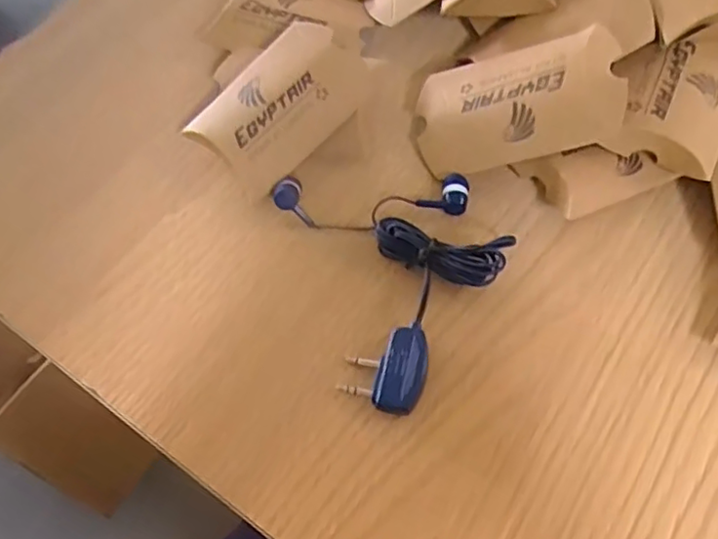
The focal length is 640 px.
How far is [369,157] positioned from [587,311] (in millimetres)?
124

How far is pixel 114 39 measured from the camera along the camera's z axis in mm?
353

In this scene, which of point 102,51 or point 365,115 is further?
point 102,51

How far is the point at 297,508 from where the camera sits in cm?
24.0

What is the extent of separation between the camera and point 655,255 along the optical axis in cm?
28.2

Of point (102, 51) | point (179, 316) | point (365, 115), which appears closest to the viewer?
point (179, 316)

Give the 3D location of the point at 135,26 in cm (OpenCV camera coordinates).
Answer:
(-12.5, -13.5, 35.4)

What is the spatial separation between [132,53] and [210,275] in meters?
0.145

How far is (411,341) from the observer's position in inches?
10.24

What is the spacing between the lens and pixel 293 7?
0.348 metres

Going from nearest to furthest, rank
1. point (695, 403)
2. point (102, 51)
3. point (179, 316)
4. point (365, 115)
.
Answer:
point (695, 403) → point (179, 316) → point (365, 115) → point (102, 51)

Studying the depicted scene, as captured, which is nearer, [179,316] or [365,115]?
[179,316]

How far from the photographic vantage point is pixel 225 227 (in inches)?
11.84

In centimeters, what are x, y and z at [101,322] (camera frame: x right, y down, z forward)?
(-11.3, 2.3, 28.1)

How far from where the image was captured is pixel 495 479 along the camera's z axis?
24.3cm

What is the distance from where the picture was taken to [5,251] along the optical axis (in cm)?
30.2

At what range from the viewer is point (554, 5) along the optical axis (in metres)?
0.315

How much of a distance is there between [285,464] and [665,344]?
16.2cm

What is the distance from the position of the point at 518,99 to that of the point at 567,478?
16.4cm

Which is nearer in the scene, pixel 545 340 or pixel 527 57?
pixel 545 340

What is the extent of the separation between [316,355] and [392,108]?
13.8 centimetres

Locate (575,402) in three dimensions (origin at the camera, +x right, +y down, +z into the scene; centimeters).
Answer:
(8.6, 5.3, 25.4)

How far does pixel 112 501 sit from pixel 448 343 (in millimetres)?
653
